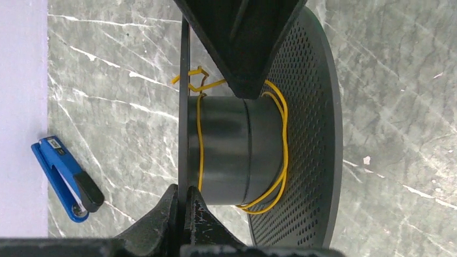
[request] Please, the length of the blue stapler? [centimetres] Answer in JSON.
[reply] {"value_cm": 14}
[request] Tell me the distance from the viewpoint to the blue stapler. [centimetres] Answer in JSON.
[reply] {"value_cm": 45}
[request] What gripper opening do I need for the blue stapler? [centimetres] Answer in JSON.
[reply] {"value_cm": 6}
